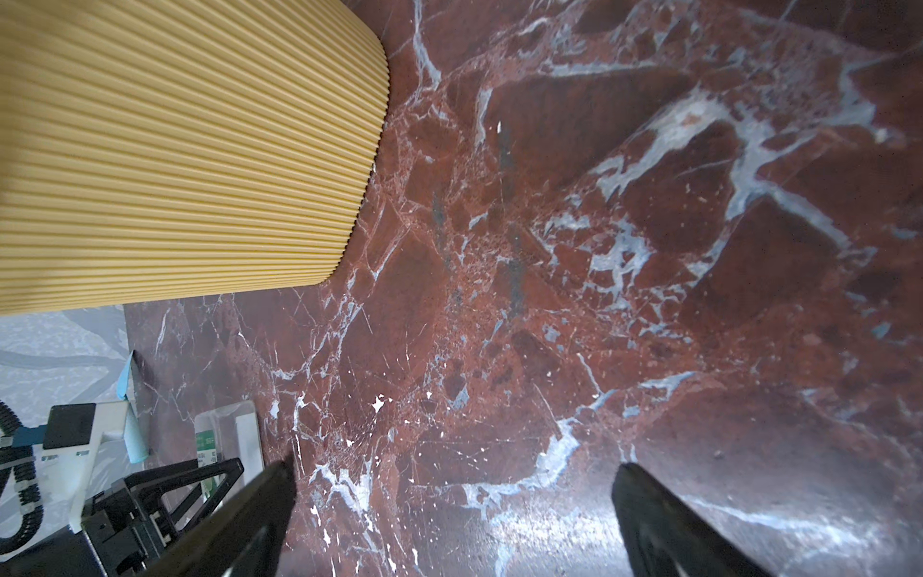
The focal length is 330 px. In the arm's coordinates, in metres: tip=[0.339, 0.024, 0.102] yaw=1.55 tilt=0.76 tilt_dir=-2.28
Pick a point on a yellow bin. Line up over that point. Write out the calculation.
Yellow bin: pixel (190, 127)
Where the gripper would land: (551, 392)
Offset right in the image ≈ -0.128 m
Offset up in the image ≈ 0.120 m
Image right, in the arm's axes = (cos(yaw), sin(yaw)) = (cos(1.55), sin(1.55)) = (0.021, 1.000)
Image up, in the arm's axes = (-sin(yaw), cos(yaw)) = (-1.000, 0.021)
Move = offset right × image right + offset up × image up = -0.128 × (0.021, 1.000) + 0.120 × (-1.000, 0.021) = (-0.123, -0.125) m
Goal = tip + move = (0.339, 0.024) + (-0.123, -0.125) = (0.216, -0.101) m
Length of the move = √((-0.123)² + (-0.125)²) = 0.175 m
Lined up to begin with (within 0.02 m)? 0.175 ≥ 0.02, so no
